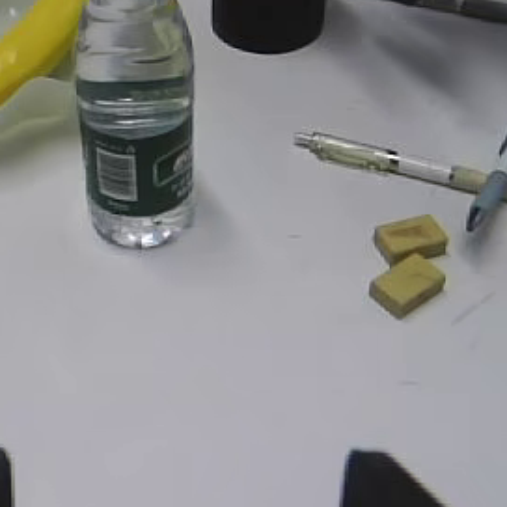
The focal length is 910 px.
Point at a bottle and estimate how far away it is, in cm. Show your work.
Location: (135, 69)
Opposite edges: (77, 77), (192, 77)
Size in the image = 192 - 77 = 115 px
Physical size ~ 5.4 cm
Depth = focal length * physical size / size in the image = 910 * 5.4 / 115 = 42.7 cm
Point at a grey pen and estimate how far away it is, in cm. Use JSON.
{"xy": [491, 10], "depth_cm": 63.1}
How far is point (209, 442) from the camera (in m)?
0.408
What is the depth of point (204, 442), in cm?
40.8
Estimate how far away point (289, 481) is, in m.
0.393
